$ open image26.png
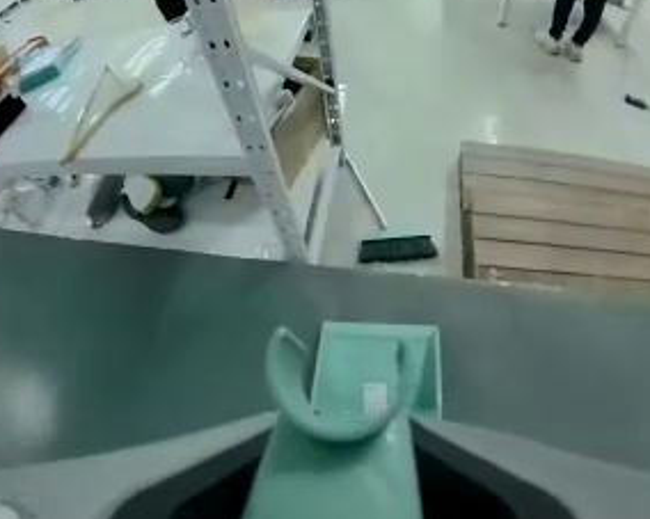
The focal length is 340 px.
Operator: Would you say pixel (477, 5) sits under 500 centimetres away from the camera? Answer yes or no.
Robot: Yes.
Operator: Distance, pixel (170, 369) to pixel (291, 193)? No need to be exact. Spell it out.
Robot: Sixty-four centimetres.
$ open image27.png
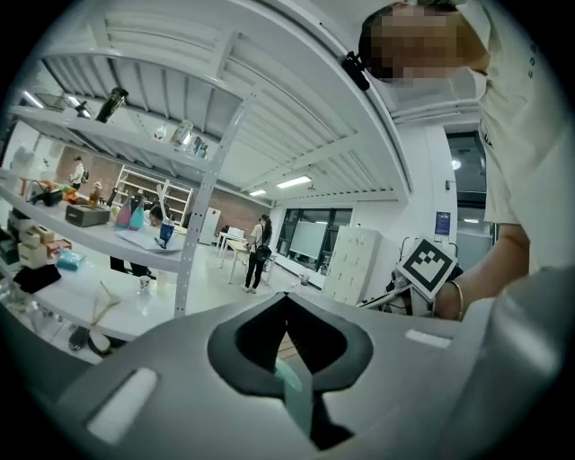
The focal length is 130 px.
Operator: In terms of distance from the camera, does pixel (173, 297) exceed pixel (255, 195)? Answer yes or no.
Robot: No.
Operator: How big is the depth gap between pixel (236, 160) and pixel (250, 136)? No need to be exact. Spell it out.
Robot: One hundred six centimetres.
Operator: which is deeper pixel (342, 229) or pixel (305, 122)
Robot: Pixel (342, 229).
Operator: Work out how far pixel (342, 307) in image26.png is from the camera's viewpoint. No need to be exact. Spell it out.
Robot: Seventy-three centimetres.
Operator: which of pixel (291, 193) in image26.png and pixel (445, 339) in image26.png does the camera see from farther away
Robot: Pixel (291, 193) in image26.png.
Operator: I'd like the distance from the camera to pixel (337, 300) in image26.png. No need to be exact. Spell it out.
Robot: Seventy-four centimetres.
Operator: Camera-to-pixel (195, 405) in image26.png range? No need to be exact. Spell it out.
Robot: Sixty-six centimetres.
